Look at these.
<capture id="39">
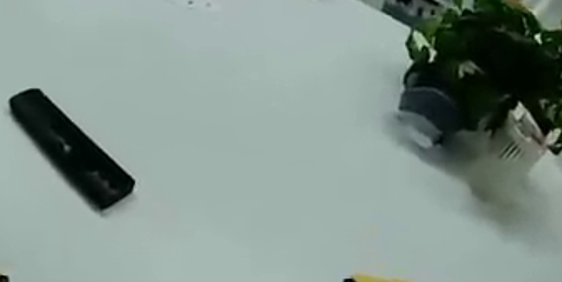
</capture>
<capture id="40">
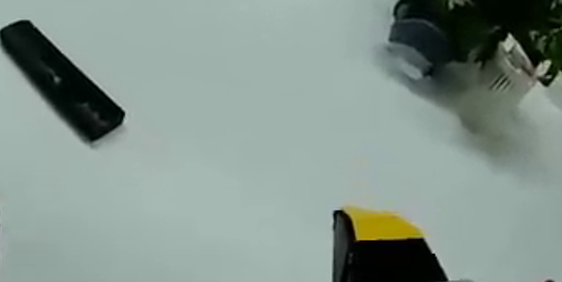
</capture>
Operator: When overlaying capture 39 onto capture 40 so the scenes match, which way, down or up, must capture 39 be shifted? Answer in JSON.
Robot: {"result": "up"}
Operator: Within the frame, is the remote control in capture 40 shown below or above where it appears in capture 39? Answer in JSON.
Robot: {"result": "above"}
